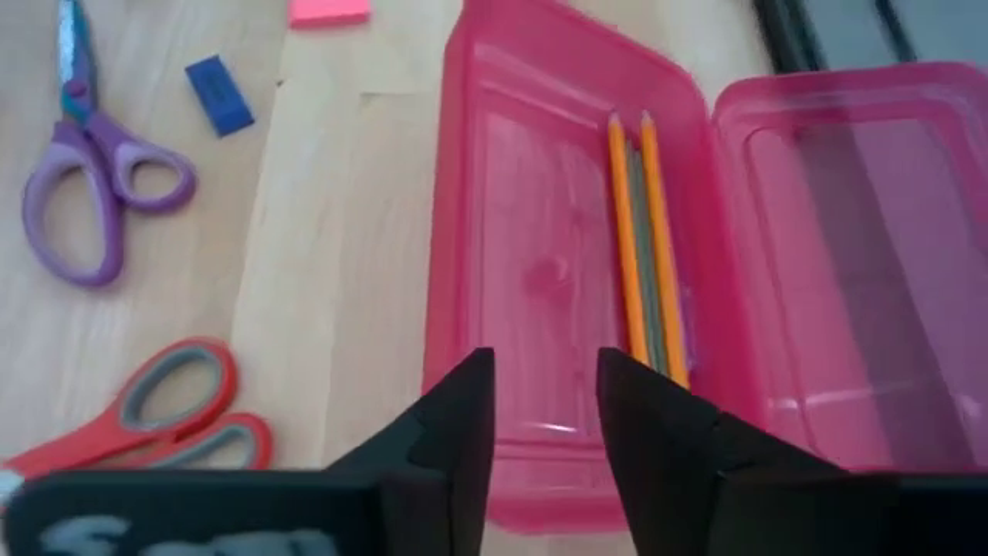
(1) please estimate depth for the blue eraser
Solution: 27.0 centimetres
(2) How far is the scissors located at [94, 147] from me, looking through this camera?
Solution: 25.2 centimetres
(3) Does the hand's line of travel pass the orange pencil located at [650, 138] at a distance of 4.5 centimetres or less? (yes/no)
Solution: no
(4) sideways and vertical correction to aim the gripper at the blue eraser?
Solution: 16.0 centimetres to the left, 5.4 centimetres up
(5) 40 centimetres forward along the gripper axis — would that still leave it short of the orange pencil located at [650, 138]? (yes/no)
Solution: no
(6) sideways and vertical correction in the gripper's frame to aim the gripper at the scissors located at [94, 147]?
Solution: 21.5 centimetres to the left, 3.1 centimetres up
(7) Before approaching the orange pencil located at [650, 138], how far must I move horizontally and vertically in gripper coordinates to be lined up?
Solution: 7.1 centimetres to the right, 3.4 centimetres up
